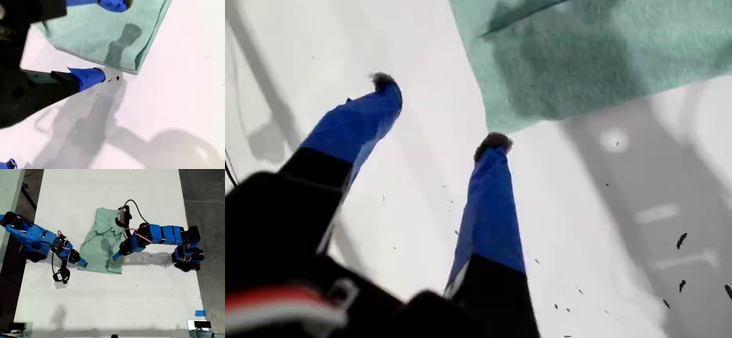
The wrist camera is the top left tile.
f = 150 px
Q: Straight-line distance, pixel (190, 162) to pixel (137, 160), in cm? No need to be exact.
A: 3 centimeters
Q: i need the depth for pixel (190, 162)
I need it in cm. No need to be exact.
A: I'd say 10 centimeters.
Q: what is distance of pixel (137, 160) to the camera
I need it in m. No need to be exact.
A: About 0.11 meters from the camera.
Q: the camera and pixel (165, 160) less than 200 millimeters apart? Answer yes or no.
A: Yes.
